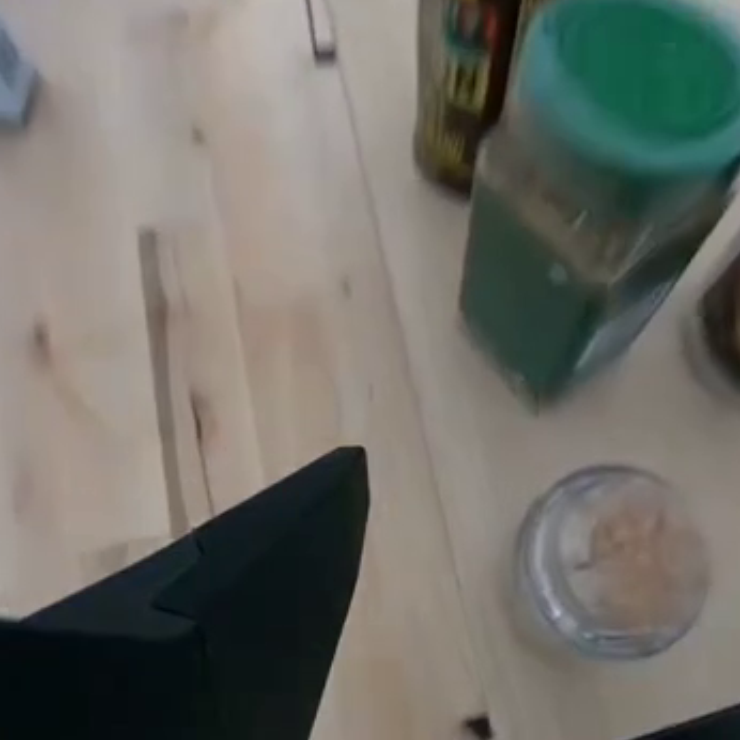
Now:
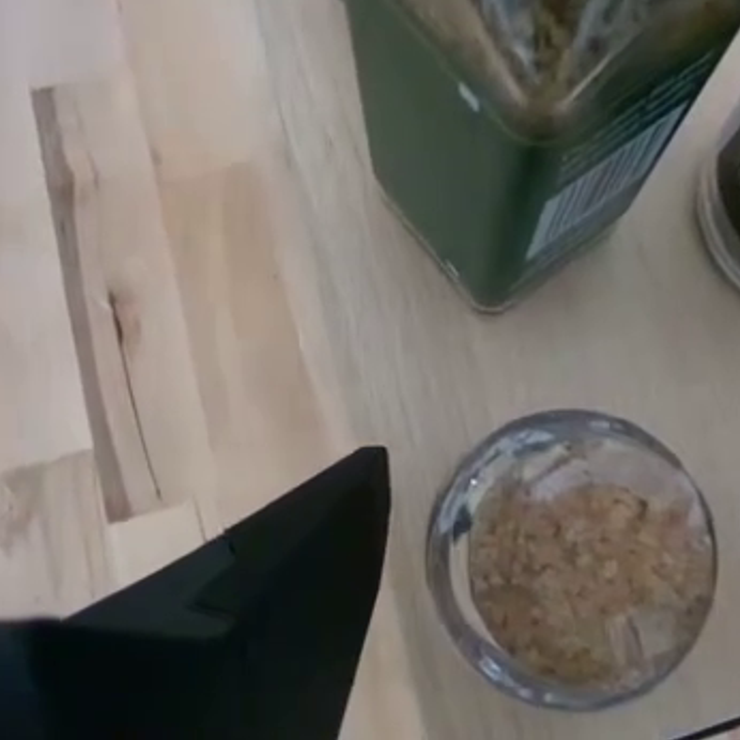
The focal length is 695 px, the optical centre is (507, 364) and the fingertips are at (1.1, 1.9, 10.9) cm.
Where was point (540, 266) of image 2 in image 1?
[579, 375]
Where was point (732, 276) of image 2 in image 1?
[713, 383]
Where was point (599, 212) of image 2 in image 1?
[619, 340]
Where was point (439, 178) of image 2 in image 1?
[520, 318]
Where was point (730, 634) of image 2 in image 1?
[728, 611]
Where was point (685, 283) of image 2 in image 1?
[679, 387]
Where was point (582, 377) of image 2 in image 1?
[608, 454]
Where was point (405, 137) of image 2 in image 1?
[498, 292]
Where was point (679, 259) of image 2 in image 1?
[673, 372]
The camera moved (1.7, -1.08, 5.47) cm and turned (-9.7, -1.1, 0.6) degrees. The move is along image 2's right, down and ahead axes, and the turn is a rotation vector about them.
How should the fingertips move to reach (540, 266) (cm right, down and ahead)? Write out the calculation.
In image 1: (579, 375)
Lens distortion: small
Without the rotation = (579, 375) rotated by (9.7, 1.1, -0.6) degrees = (593, 256)
Parallax in x = 593 - 540 = 53 px
Pixels from centre = 593 - 507 = 86 px
Depth = (focal length * move right - pixels from centre * move ahead) / parallax = (695 * 1.7 - 86 * 5.47) / 53 = (1181.5 - 470.42) / 53 = 711.08 / 53 = 13.4 cm
Right of the camera = (x - centre x) * depth / focal length = (540 - 507) * 13.4 / 695 = 0.6 cm
Down from the camera = (y - centre y) * depth / focal length = (266 - 364) * 13.4 / 695 = -1.9 cm
From the fingertips = (right, down, depth) - fingertips = (0.6, -1.9, 13.4) - (1.1, 1.9, 10.9) = (-0.5, -3.8, 2.5) cm
Between the fingers? no
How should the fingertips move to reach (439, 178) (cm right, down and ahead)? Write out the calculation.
In image 1: (520, 318)
Lens distortion: small
Without the rotation = (520, 318) rotated by (9.7, 1.1, -0.6) degrees = (533, 197)
Parallax in x = 533 - 439 = 94 px
Pixels from centre = 533 - 507 = 26 px
Depth = (focal length * move right - pixels from centre * move ahead) / parallax = (695 * 1.7 - 26 * 5.47) / 94 = (1181.5 - 142.22) / 94 = 1039.28 / 94 = 11.1 cm
Right of the camera = (x - centre x) * depth / focal length = (439 - 507) * 11.1 / 695 = -1.1 cm
Down from the camera = (y - centre y) * depth / focal length = (178 - 364) * 11.1 / 695 = -3.0 cm
From the fingertips = (right, down, depth) - fingertips = (-1.1, -3.0, 11.1) - (1.1, 1.9, 10.9) = (-2.2, -4.9, 0.2) cm
Between the fingers? no
